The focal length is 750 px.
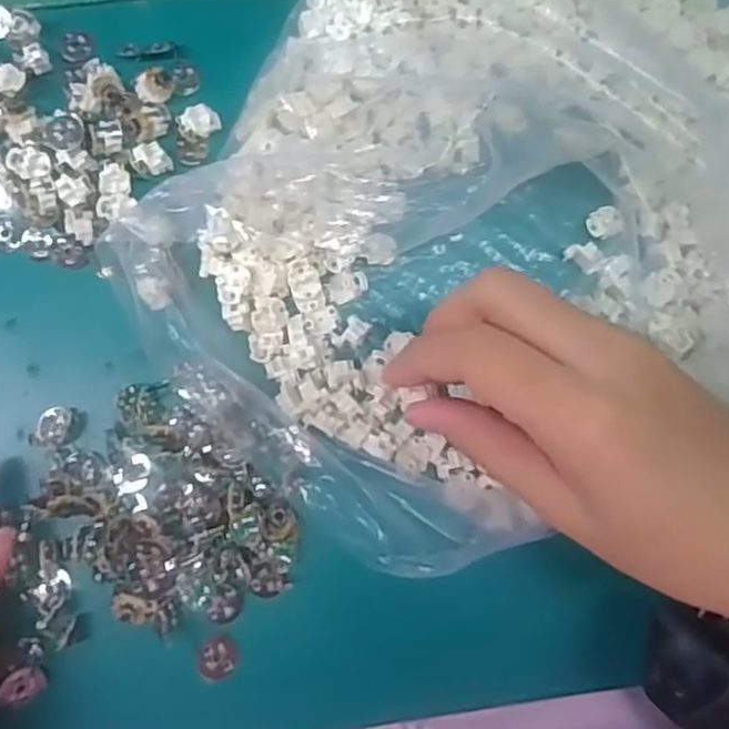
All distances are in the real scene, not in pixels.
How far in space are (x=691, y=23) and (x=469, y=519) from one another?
0.23 m

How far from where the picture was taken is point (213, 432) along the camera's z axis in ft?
0.97

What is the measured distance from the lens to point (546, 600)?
31.0 centimetres

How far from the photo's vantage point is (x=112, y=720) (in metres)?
0.29

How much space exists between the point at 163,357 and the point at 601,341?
16.9 cm

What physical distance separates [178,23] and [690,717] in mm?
322

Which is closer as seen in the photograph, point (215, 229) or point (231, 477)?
point (215, 229)

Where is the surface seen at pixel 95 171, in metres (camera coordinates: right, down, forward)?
(-0.110, -0.080, 0.292)

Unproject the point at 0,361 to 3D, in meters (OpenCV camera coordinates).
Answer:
(-0.149, -0.004, 0.301)

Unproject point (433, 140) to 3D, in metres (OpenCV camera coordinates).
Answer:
(0.028, -0.097, 0.310)

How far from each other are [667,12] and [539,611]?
25.0 cm

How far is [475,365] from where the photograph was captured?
0.23 metres

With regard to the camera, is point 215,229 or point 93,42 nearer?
point 215,229

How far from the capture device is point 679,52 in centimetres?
30.9

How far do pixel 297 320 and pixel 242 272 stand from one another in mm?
29

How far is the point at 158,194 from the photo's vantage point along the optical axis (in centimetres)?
29.7

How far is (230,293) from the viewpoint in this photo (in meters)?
0.29

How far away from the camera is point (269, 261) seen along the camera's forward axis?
29.6cm

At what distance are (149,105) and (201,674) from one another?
0.22m

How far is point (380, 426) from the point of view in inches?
11.78
